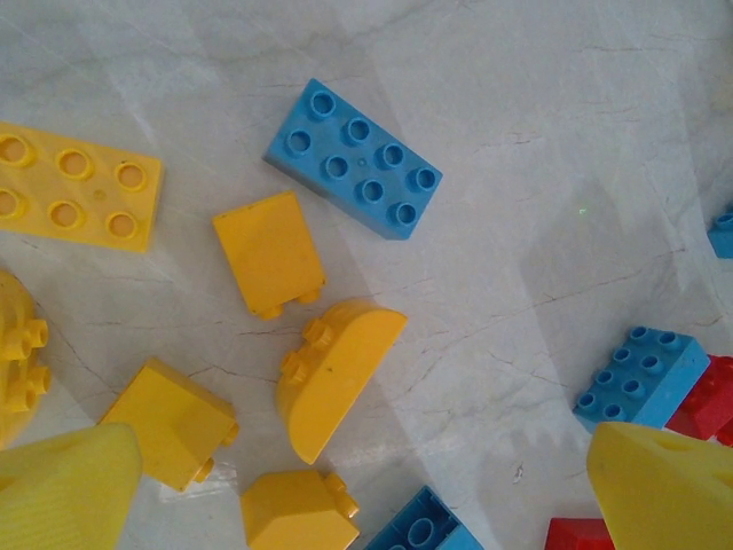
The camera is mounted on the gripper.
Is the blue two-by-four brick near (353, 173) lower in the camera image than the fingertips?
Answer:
No.
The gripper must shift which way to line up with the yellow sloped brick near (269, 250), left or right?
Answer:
Left, that's it.
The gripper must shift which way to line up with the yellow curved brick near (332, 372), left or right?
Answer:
Left, that's it.
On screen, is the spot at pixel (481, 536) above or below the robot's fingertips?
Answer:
In the image, the spot at pixel (481, 536) is below the robot's fingertips.
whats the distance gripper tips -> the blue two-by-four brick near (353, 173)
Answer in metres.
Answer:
The gap is 0.11 m.
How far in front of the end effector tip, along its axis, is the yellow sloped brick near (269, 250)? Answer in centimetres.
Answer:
8 cm or so.
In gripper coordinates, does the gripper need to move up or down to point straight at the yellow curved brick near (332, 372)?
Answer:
The gripper should go down.
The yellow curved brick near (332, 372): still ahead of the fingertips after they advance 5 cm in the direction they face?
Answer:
yes
